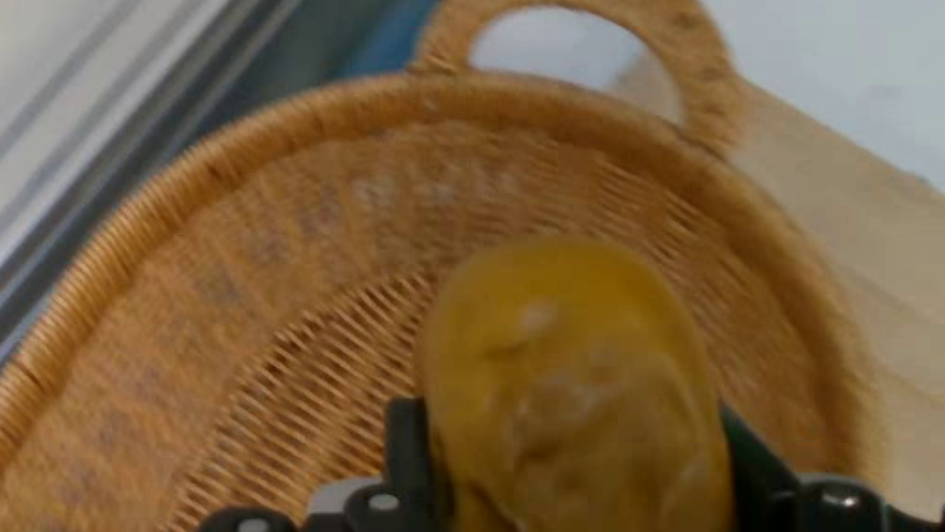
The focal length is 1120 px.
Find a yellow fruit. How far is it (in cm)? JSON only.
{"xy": [572, 434], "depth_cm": 14.8}
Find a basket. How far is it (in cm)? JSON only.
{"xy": [222, 378], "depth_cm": 42.6}
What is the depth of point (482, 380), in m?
0.15
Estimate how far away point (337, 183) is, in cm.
41.5
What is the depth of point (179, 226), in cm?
40.0
